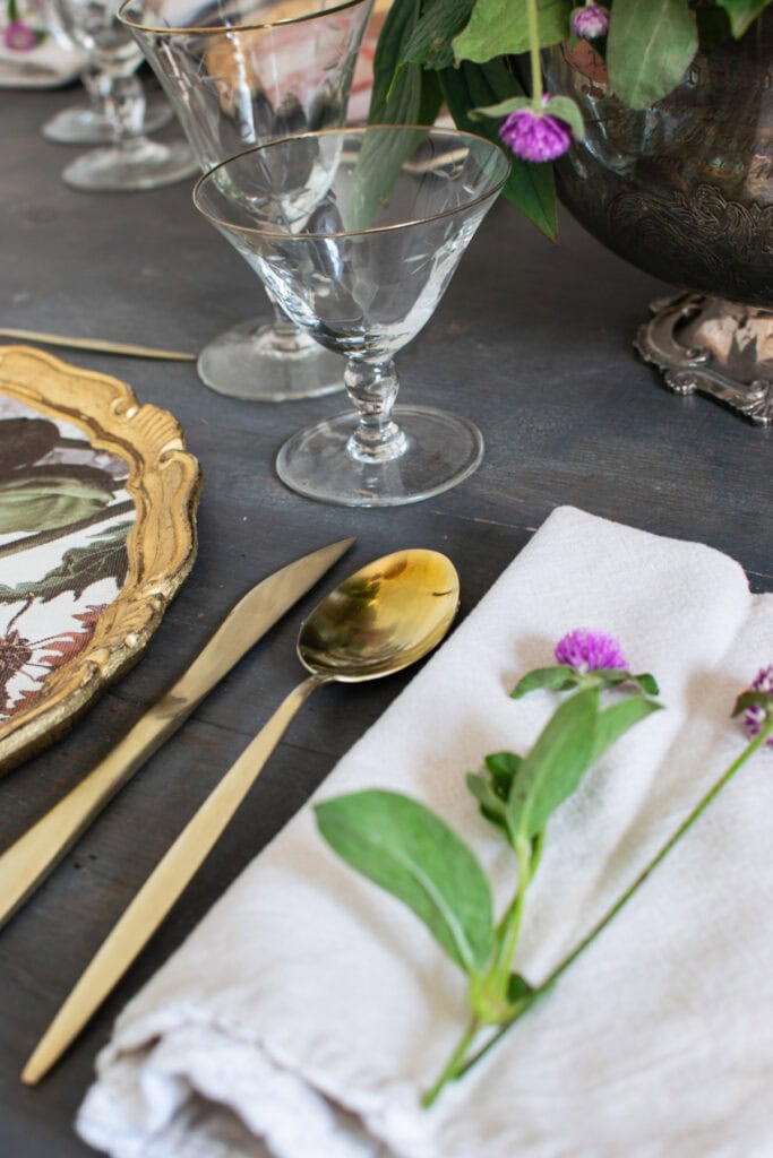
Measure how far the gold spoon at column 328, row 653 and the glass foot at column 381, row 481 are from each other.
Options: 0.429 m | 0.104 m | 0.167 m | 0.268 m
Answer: 0.104 m
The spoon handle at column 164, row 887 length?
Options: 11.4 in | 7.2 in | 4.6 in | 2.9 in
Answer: 4.6 in
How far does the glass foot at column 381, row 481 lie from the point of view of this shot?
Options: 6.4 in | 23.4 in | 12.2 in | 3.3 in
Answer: 23.4 in
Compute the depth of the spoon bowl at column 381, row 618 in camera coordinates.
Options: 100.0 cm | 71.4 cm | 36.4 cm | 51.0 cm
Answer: 51.0 cm
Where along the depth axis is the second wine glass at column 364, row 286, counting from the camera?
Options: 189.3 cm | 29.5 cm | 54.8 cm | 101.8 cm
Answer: 54.8 cm
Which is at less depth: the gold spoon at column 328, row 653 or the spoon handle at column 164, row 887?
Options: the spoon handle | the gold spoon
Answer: the spoon handle
